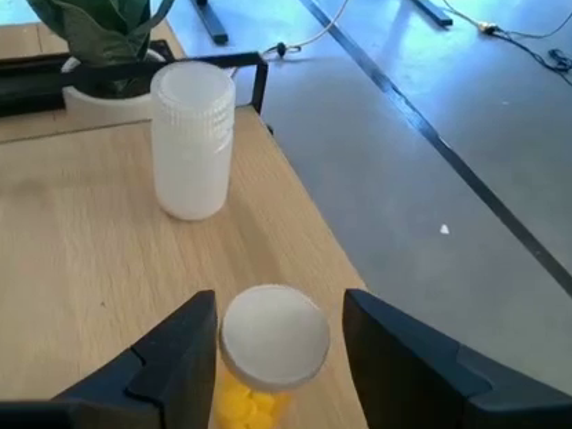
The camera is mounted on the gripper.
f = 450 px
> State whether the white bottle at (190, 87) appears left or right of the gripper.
Looks like left.
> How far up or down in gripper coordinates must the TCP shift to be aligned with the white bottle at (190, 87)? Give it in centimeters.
It's 4.8 centimeters up.
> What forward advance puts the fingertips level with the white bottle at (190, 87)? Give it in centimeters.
Looks like 8.0 centimeters.
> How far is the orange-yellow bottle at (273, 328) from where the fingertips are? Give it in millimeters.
The orange-yellow bottle at (273, 328) is 6 millimeters away.
